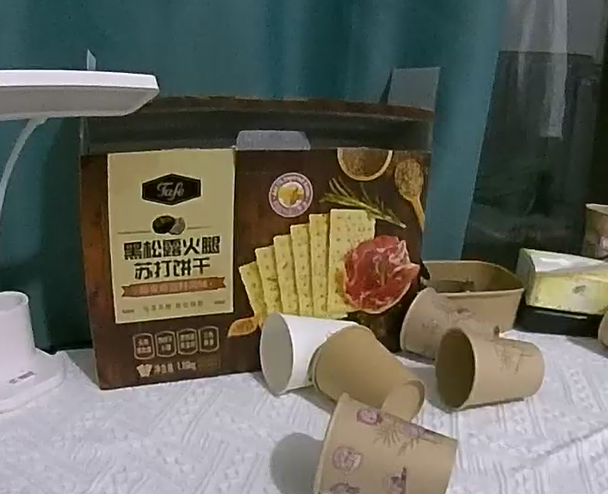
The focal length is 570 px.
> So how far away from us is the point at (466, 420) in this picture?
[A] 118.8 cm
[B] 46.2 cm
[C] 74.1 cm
[B]
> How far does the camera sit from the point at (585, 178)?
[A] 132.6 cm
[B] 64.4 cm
[A]
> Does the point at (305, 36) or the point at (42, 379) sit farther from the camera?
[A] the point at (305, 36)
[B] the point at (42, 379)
[A]
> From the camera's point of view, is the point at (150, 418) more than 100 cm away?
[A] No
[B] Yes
[A]
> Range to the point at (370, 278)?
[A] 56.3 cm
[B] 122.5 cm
[A]
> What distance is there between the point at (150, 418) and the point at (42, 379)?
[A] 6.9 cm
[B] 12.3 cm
[B]
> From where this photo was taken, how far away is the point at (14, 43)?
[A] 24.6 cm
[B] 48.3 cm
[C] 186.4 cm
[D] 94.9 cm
[B]
